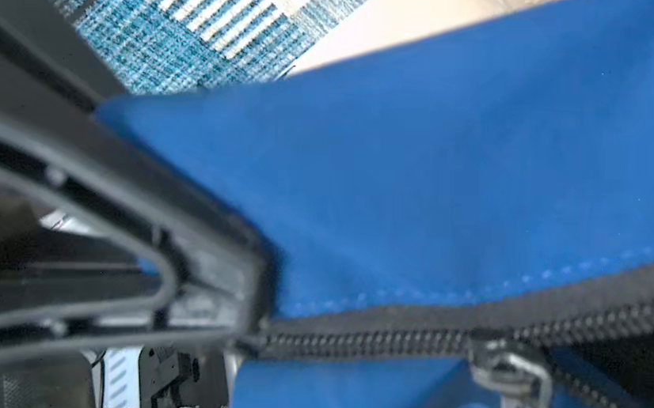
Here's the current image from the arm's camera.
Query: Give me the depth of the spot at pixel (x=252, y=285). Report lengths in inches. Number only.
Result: 3.6
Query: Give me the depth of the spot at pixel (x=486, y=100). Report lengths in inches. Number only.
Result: 2.9
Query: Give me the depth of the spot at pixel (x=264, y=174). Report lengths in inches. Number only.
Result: 3.3
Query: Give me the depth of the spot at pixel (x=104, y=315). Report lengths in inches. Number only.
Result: 3.9
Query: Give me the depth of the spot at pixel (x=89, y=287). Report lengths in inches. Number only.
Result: 4.0
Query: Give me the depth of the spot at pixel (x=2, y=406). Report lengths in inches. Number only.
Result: 10.9
